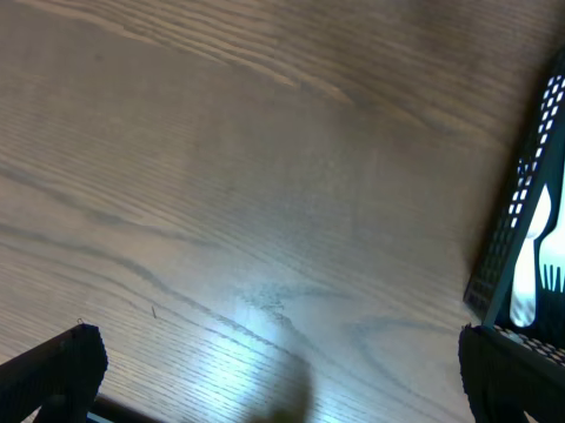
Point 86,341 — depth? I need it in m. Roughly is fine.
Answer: 0.09 meters
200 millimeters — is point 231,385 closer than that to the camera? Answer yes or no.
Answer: No
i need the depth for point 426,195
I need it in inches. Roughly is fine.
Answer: 15 inches
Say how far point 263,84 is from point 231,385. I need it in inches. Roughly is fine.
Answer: 12 inches
